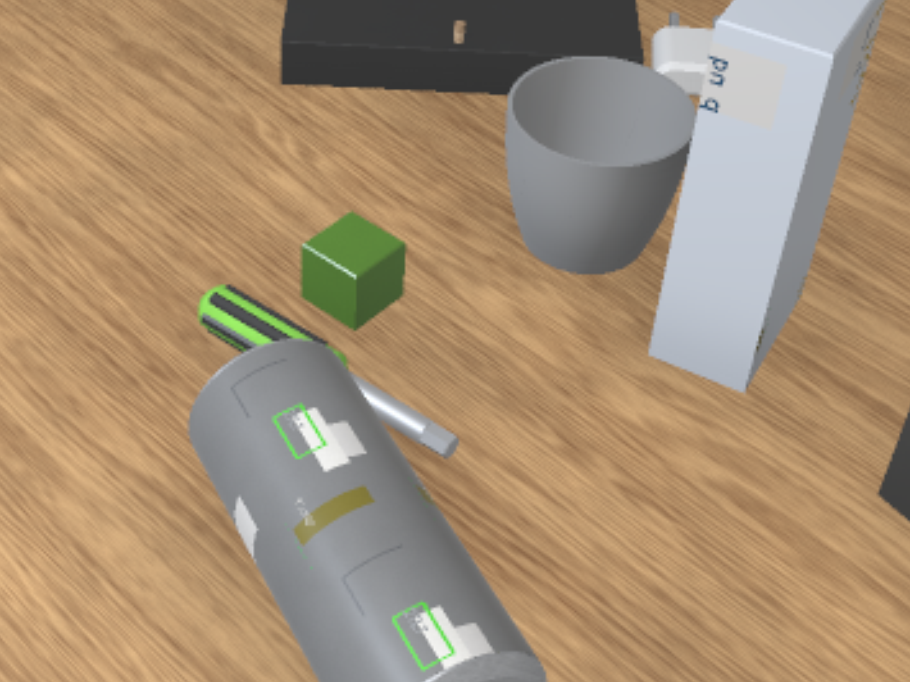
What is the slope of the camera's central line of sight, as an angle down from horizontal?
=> 44 degrees
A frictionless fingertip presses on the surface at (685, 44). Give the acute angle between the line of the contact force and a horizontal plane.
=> 89 degrees
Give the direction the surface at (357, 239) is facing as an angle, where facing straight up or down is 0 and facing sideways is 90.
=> 0 degrees
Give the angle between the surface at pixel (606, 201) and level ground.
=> 85 degrees
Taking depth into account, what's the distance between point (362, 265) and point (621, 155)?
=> 12.3 cm
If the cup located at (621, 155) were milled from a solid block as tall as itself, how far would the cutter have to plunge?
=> 5.5 cm
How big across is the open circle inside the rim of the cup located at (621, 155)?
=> 6.3 cm
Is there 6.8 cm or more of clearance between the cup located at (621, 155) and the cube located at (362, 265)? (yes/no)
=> no
